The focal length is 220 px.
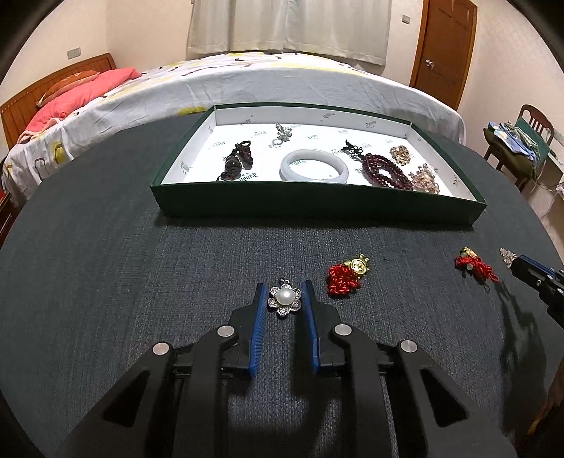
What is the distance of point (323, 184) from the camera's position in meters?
0.143

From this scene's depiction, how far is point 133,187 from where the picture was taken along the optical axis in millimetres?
200

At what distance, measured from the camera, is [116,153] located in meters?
0.272

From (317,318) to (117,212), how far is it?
21.3 cm

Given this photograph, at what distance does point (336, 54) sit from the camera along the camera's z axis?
1.250 m

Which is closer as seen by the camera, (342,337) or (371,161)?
(342,337)

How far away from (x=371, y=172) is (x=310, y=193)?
0.101m

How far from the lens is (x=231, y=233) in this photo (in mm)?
160

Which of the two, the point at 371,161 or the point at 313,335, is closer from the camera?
the point at 313,335

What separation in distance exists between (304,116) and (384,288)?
10.65 inches

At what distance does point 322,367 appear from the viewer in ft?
0.211

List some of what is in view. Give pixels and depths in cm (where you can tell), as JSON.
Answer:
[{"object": "jade bangle", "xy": [314, 165]}, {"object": "pearl flower pendant", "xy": [283, 302], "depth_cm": 12.2}, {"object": "desk", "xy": [105, 267], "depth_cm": 13.2}, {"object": "green box", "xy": [317, 206], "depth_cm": 16.1}]

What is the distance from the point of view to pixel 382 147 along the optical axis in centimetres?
27.2

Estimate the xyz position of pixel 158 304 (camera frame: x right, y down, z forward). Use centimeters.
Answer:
(-8.3, 4.5, 11.9)

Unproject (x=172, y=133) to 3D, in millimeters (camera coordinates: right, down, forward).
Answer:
(-195, -178, 308)

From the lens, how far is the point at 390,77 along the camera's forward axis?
1.452 m

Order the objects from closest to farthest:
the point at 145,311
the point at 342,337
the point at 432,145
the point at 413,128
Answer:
the point at 342,337, the point at 145,311, the point at 432,145, the point at 413,128

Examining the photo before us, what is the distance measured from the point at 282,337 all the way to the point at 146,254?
118 mm
